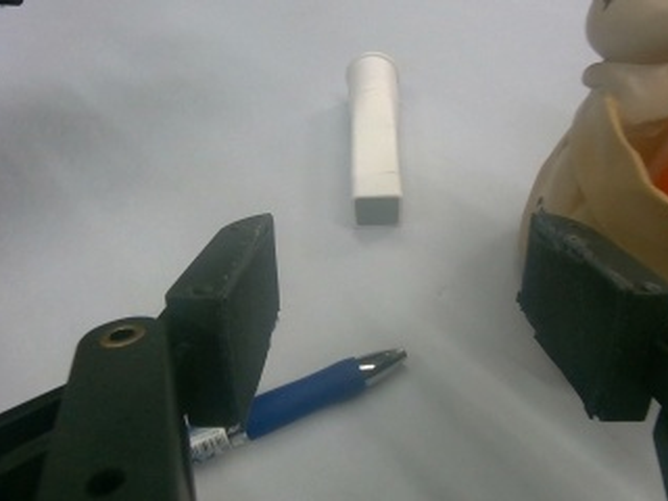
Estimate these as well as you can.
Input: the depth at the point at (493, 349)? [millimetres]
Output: 150 mm
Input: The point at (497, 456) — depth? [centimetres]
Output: 13.0 cm
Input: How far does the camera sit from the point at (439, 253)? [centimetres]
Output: 17.5 cm
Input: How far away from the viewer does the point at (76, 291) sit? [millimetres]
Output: 180 mm
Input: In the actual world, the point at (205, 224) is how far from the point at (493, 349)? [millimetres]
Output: 125 mm
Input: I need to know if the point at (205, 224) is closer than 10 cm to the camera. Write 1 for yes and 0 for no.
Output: 0
